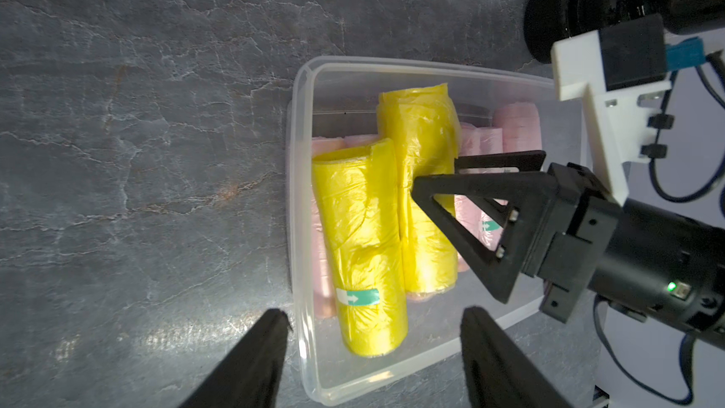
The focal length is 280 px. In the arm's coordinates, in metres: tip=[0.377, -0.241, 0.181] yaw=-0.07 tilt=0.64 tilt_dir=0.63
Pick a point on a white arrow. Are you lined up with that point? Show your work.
White arrow: pixel (355, 298)
Where the gripper would land if lowered straight down: (271, 214)
Error right in the image ≈ 0.033 m
Error up in the image ≈ -0.036 m
Image right, in the arm's axes = (cos(yaw), sin(yaw)) = (cos(-0.07), sin(-0.07)) = (0.998, -0.070)
Image up, in the arm's axes = (-sin(yaw), cos(yaw)) = (0.070, 0.998)
Move = error right * image right + error up * image up = 0.033 * (0.998, -0.070) + (-0.036) * (0.070, 0.998) = (0.030, -0.038) m
Goal = tip + move = (0.377, -0.241) + (0.030, -0.038) = (0.407, -0.279) m
Distance to move = sqrt(0.030^2 + (-0.038)^2) = 0.048 m
Lined up (within 0.02 m)? 0.048 >= 0.02, so no
